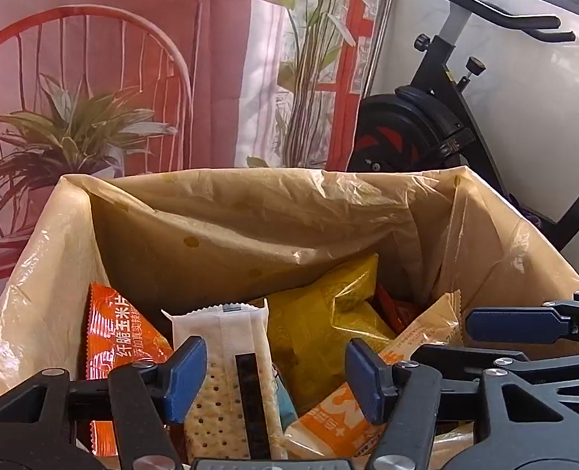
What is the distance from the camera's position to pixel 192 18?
0.55 metres

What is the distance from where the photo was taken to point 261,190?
27.9 cm

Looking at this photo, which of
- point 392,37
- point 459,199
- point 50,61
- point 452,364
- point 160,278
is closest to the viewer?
point 452,364

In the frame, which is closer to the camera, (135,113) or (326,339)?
(326,339)

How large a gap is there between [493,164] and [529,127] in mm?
283

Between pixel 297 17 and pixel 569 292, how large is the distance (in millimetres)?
692

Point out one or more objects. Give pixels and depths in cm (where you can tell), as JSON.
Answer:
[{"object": "crinkled tan plastic bag", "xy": [260, 230], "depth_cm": 28.9}, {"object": "orange crinkly corn-chip bag", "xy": [115, 334], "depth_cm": 21.3}, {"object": "white clear-fronted cracker packet", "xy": [227, 388]}, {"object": "yellow foil pouch", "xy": [325, 312], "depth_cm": 27.1}]

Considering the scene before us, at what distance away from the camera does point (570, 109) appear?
1.00 m

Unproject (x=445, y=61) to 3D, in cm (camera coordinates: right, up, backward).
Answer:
(44.6, 49.7, -102.8)

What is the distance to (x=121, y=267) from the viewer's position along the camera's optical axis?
0.27 m

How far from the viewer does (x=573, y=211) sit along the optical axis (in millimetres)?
898

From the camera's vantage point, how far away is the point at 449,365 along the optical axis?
0.518 feet

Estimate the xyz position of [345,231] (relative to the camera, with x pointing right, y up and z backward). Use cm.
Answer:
(4.1, 0.3, -30.1)

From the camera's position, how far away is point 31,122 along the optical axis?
45.1 centimetres

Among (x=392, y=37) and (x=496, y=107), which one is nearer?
(x=496, y=107)

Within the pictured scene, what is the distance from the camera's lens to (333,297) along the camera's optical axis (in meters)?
0.28

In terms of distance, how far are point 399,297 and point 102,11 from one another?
0.50 m

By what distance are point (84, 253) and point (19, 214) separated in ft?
1.26
